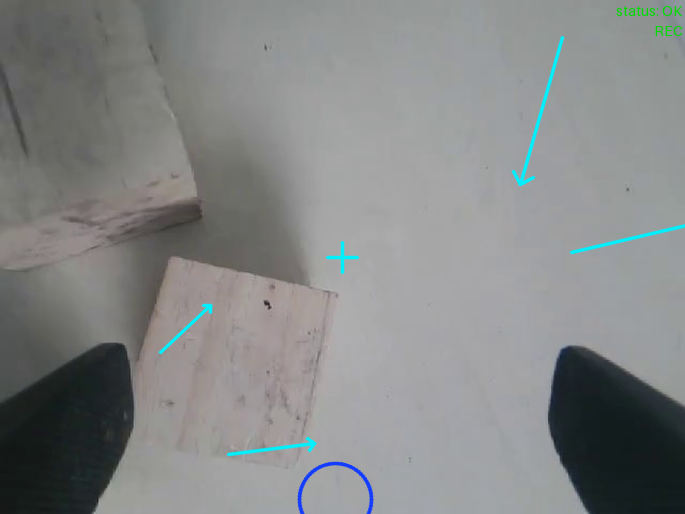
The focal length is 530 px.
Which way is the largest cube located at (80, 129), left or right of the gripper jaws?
Left.
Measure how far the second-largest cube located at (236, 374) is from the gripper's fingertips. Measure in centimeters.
Approximately 5.5 centimetres.
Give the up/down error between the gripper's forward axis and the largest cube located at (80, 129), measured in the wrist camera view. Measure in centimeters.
4.6 centimetres up.
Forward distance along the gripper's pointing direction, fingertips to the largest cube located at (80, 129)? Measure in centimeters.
Approximately 6.0 centimetres.
